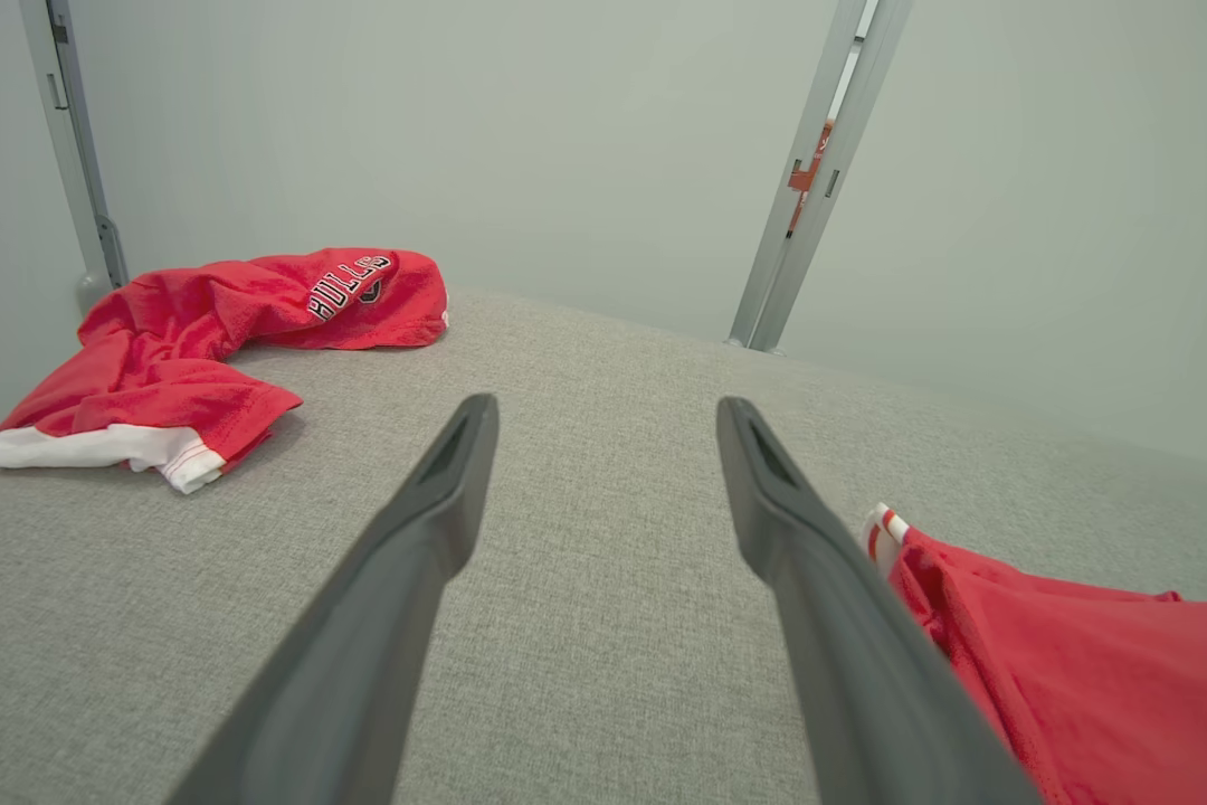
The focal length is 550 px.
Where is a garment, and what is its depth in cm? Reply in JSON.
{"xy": [145, 404], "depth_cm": 24.5}
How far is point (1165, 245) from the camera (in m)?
0.693
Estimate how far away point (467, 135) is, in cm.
73.1
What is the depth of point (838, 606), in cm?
6.6
